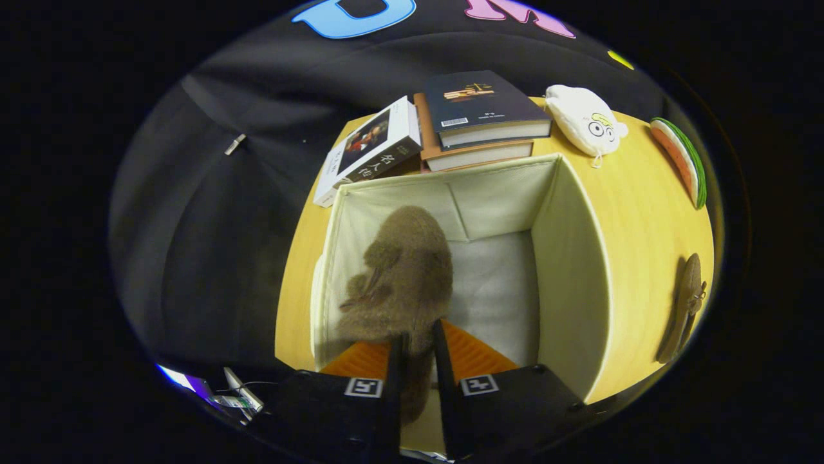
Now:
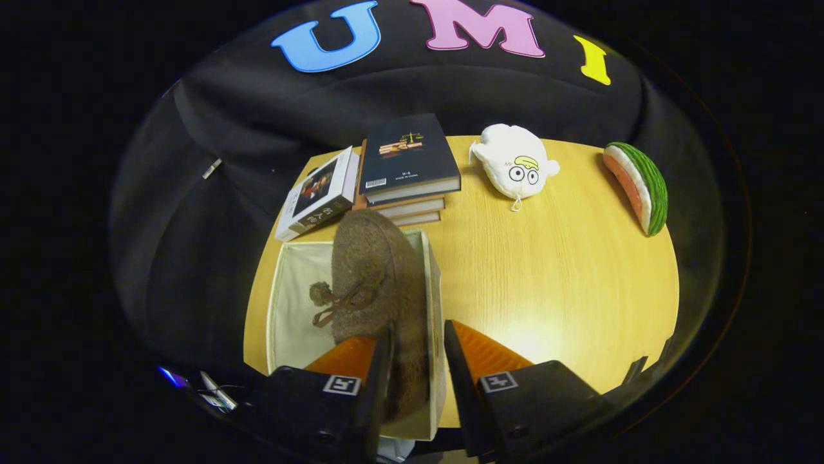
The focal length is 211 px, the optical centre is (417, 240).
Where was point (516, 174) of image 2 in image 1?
[596, 129]
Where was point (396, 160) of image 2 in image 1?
[470, 103]
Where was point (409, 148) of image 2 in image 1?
[481, 94]
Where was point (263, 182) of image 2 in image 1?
[294, 153]
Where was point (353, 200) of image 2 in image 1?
[421, 145]
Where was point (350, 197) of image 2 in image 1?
[417, 141]
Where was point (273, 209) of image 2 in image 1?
[306, 179]
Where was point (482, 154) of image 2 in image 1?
[557, 107]
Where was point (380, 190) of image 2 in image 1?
[460, 129]
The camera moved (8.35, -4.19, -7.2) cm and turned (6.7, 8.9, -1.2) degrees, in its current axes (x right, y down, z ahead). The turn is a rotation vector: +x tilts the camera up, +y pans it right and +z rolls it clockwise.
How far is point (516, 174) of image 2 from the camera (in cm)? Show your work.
Match in image 1: (596, 129)
Lens distortion: too large to triangulate
Depth by eye ≈ 34.7 cm
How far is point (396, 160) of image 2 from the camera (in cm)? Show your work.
Match in image 1: (470, 103)
Lens distortion: too large to triangulate
Depth by eye ≈ 35.7 cm
